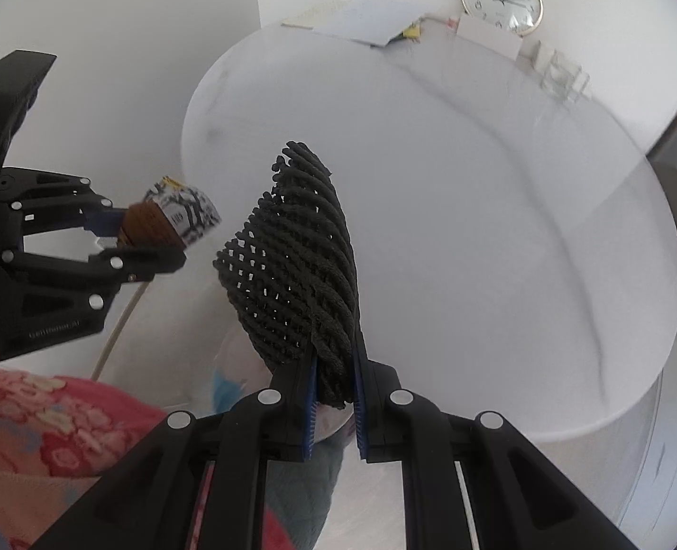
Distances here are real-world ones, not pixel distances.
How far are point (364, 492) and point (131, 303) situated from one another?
118.6 centimetres

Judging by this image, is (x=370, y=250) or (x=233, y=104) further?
(x=233, y=104)

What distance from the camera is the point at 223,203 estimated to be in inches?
12.81

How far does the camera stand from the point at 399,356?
0.262m

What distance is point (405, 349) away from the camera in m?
0.265

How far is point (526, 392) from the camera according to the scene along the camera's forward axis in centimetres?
24.4

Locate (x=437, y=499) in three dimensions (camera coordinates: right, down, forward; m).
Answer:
(0.020, 0.046, 0.044)

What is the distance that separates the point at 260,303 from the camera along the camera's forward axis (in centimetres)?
12.9

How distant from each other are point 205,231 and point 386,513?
1.092 metres

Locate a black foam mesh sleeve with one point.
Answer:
(301, 260)

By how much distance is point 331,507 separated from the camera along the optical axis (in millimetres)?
783

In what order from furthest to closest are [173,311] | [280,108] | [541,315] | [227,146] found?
1. [173,311]
2. [280,108]
3. [227,146]
4. [541,315]

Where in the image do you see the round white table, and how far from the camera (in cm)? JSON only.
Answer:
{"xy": [477, 193], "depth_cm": 34.0}

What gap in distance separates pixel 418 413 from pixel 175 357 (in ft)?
3.757

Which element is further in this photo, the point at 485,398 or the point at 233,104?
the point at 233,104

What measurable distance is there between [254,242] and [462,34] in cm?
91.4

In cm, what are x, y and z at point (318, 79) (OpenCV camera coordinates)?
(-3.4, -34.6, 43.5)

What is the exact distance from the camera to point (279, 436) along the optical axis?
68 millimetres

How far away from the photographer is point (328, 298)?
112 millimetres
